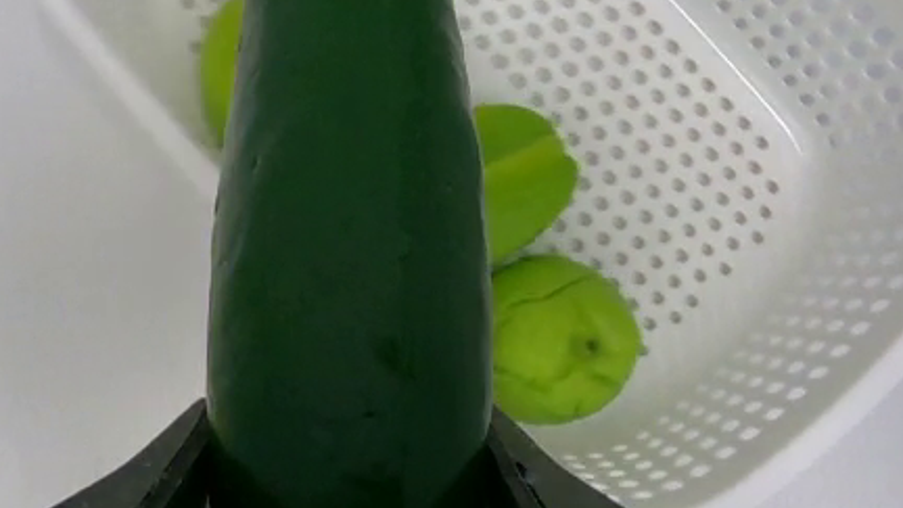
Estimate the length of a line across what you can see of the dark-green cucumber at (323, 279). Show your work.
True span ≈ 3.9 cm
Edges: (212, 279), (488, 279)
Span in pixels = 488 − 212 = 276 px
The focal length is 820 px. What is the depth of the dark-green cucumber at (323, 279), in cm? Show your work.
Distance = focal length × true span ÷ span in pixels = 820 × 3.9 ÷ 276 = 11.6 cm
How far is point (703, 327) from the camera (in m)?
0.364
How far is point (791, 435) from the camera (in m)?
0.285
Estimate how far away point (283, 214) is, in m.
0.110
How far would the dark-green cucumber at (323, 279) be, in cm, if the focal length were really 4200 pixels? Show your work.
Distance = focal length × true span ÷ span in pixels = 4200 × 3.9 ÷ 276 = 59.3 cm
